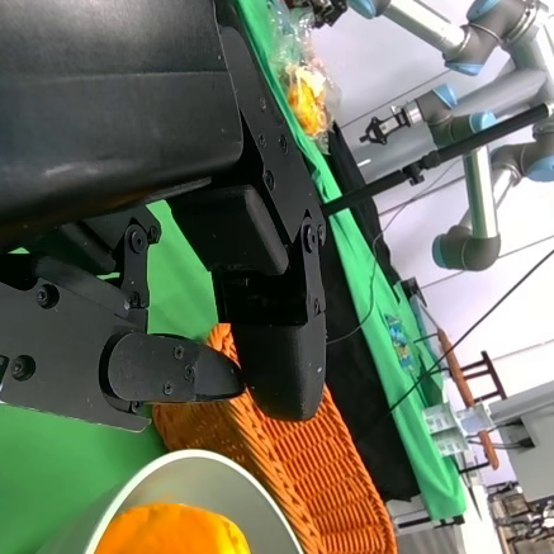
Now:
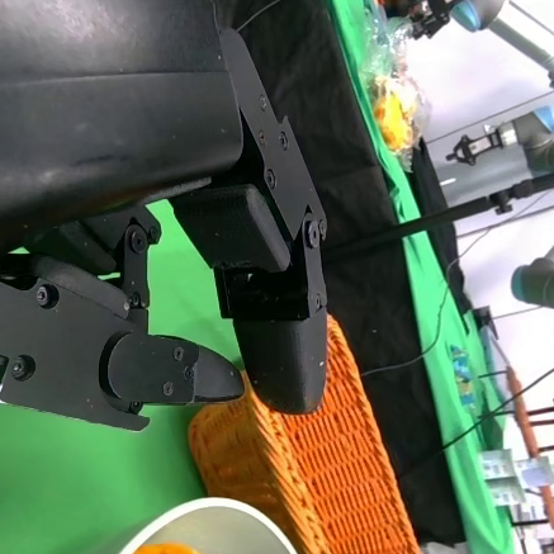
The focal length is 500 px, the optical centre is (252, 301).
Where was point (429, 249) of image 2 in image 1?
[354, 225]
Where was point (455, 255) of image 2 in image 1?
[379, 230]
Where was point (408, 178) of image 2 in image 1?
[327, 159]
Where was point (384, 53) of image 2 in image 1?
[291, 43]
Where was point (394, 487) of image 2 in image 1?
[352, 448]
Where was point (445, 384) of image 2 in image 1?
[384, 350]
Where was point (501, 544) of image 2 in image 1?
[451, 491]
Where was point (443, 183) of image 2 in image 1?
[359, 164]
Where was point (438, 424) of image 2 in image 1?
[382, 388]
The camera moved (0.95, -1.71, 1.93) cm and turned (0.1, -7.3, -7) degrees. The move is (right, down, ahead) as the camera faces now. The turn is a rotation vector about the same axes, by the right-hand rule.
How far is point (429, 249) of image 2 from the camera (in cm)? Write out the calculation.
Same point in image 1: (354, 225)
Lens distortion: small
Corrected for the turn = (354, 225) rotated by (-0.1, 7.3, 7) degrees = (431, 241)
Disparity in y = 241 - 249 = -8 px, too small to triangulate
Depth by eye: about 98.8 cm
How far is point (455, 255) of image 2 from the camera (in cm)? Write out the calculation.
Same point in image 1: (379, 230)
Lens distortion: small
Corrected for the turn = (379, 230) rotated by (-0.1, 7.3, 7) degrees = (457, 249)
Disparity in y = 249 - 255 = -6 px, too small to triangulate
Depth by eye: about 126.1 cm
